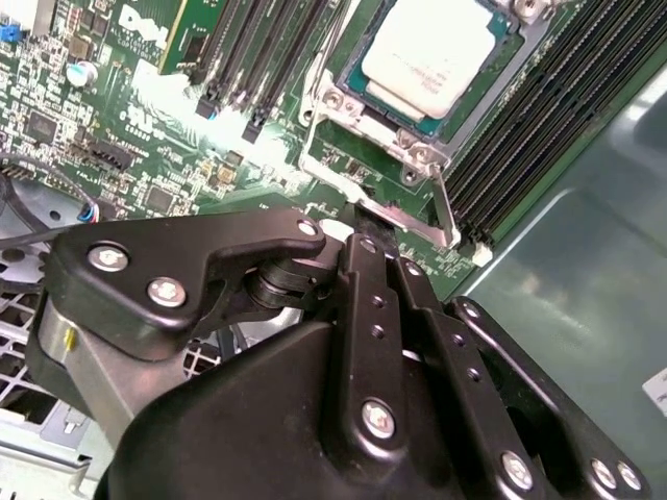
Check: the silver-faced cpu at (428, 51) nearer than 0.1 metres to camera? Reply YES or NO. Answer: NO
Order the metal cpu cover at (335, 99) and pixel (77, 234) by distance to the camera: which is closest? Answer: pixel (77, 234)
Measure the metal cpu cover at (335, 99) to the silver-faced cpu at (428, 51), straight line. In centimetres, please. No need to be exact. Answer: 4
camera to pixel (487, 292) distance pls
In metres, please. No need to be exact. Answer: 0.21
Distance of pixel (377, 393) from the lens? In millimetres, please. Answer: 67
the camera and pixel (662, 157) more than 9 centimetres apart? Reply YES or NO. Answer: YES
